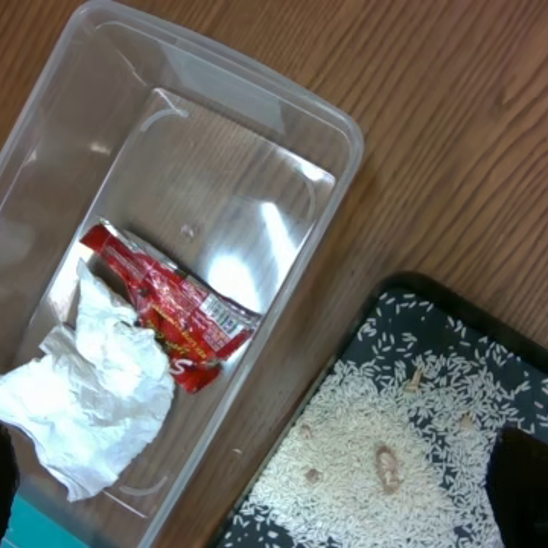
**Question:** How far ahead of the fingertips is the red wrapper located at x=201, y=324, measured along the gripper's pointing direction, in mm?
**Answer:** Roughly 224 mm ahead of the tips.

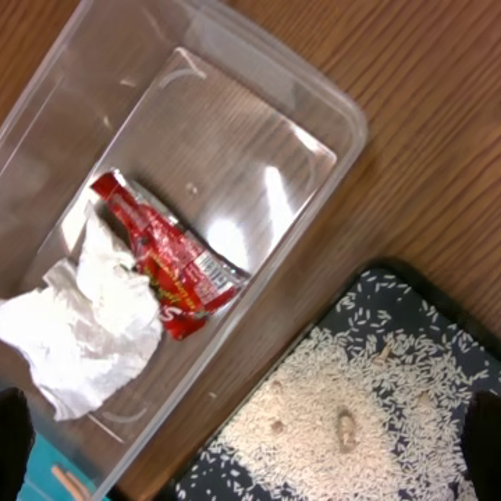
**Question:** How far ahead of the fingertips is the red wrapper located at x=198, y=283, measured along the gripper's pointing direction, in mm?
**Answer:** Roughly 226 mm ahead of the tips.

